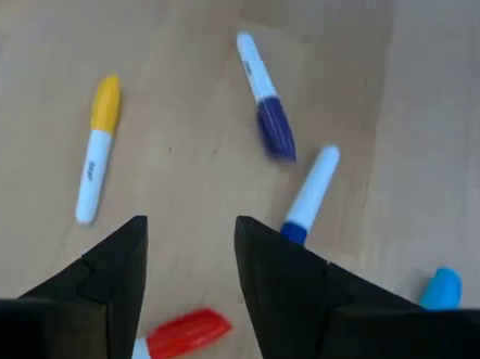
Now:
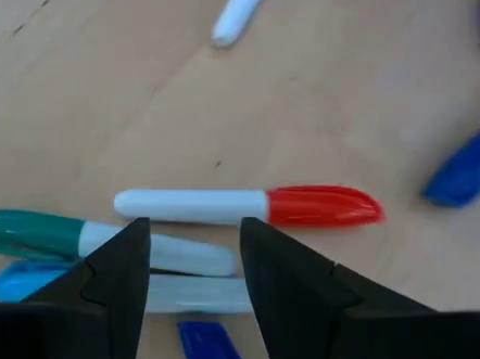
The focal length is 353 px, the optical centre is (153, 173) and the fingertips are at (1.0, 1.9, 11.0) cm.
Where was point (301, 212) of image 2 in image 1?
[172, 346]
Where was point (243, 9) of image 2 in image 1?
[92, 194]
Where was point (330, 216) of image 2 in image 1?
[193, 341]
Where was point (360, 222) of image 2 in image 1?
[216, 337]
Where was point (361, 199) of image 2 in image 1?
[212, 319]
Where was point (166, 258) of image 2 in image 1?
out of view
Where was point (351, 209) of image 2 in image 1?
[207, 331]
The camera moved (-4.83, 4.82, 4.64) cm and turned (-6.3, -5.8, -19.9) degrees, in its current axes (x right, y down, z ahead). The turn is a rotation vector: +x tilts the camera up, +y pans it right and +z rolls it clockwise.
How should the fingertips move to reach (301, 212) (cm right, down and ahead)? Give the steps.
Match in image 1: (172, 346)
Lens distortion: small
Without the rotation = (172, 346) rotated by (6.3, 5.8, 19.9) degrees = (155, 303)
Disparity in x = 155 - 301 = -146 px
Pixels from centre = 155 - 153 = 2 px
Depth = (focal length * move right - pixels from centre * move ahead) / disparity = (353 * (-4.83) - 2 * 4.64) / (-146) = (-1704.99 - 9.28) / (-146) = -1714.27 / (-146) = 11.7 cm
Right of the camera = (x - centre x) * depth / focal length = (301 - 153) * 11.7 / 353 = 4.9 cm
Down from the camera = (y - centre y) * depth / focal length = (212 - 173) * 11.7 / 353 = 1.3 cm
From the fingertips = (right, down, depth) - fingertips = (4.9, 1.3, 11.7) - (1.0, 1.9, 11.0) = (3.9, -0.6, 0.7) cm
Between the fingers? maybe
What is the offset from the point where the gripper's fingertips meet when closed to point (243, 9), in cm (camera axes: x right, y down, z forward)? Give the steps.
Match in image 1: (92, 194)
Lens distortion: small
Without the rotation = (92, 194) rotated by (6.3, 5.8, 19.9) degrees = (131, 140)
Disparity in y = 140 - 9 = 131 px
Pixels from centre = 140 - 173 = -33 px
Depth = (focal length * move down - pixels from centre * move ahead) / disparity = (353 * 4.82 - (-33) * 4.64) / 131 = (1701.46 - (-153.12)) / 131 = 1854.58 / 131 = 14.2 cm
Right of the camera = (x - centre x) * depth / focal length = (243 - 153) * 14.2 / 353 = 3.6 cm
Down from the camera = (y - centre y) * depth / focal length = (9 - 173) * 14.2 / 353 = -6.6 cm
From the fingertips = (right, down, depth) - fingertips = (3.6, -6.6, 14.2) - (1.0, 1.9, 11.0) = (2.6, -8.5, 3.2) cm
Between the fingers? no
